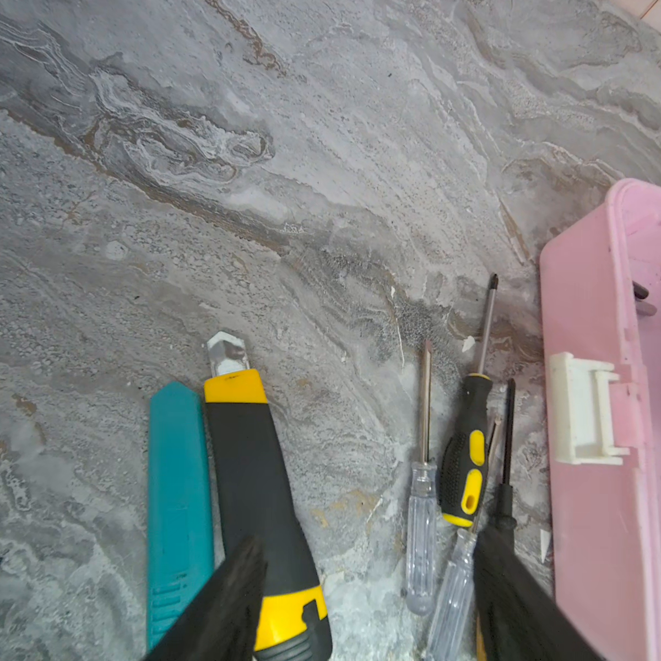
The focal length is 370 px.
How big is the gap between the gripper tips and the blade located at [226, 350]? 5.5 inches
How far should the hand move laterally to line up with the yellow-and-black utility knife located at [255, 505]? 2.2 inches to the left
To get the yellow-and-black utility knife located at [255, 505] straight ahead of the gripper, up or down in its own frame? down
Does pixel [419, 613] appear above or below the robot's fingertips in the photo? below
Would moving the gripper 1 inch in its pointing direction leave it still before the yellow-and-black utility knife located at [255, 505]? yes
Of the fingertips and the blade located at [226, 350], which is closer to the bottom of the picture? the fingertips
